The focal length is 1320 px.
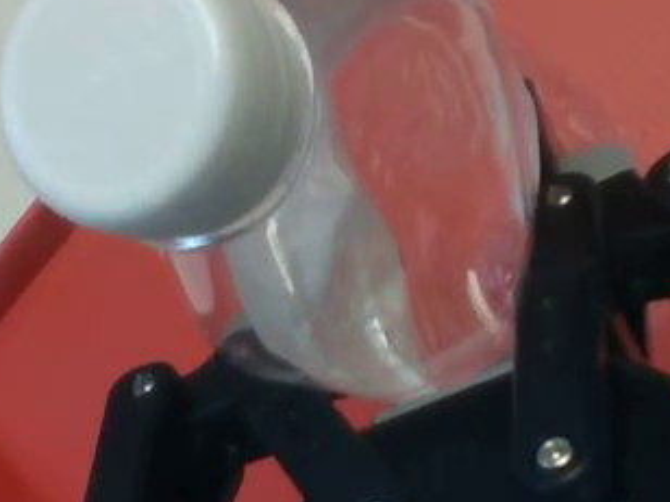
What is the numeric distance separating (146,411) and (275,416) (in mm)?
26

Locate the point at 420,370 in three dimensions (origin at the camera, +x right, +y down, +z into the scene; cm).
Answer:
(1.1, 1.6, 17.6)

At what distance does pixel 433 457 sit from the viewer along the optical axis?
161 millimetres

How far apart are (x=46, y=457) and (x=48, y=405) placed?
1.7cm

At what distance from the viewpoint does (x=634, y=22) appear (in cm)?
38.5

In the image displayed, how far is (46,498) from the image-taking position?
0.415 metres

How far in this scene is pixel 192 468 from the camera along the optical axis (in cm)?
19.1

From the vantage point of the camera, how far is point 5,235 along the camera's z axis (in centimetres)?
43.1

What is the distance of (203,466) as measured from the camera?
0.193 metres

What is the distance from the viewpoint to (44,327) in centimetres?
42.8

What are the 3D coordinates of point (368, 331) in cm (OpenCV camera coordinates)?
(0.4, 1.1, 17.3)

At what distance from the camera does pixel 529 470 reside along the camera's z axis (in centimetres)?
14.5

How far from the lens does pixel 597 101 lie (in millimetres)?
384

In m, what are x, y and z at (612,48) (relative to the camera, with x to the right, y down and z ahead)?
(0.078, -0.057, 0.385)
